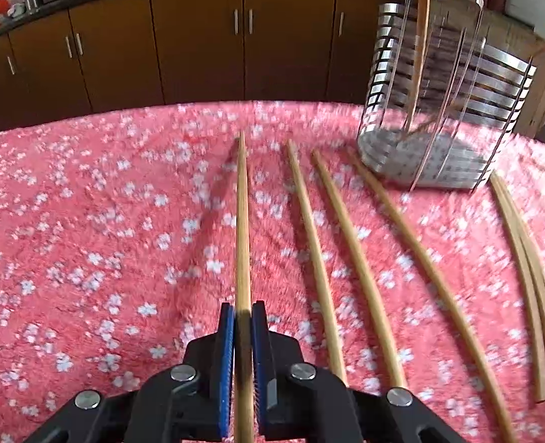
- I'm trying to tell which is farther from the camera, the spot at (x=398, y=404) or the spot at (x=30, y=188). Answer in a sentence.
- The spot at (x=30, y=188) is the farther one.
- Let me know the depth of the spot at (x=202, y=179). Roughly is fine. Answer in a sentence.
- The camera is 231mm from the spot at (x=202, y=179).
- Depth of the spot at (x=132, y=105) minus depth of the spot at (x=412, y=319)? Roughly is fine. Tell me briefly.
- by 1139mm
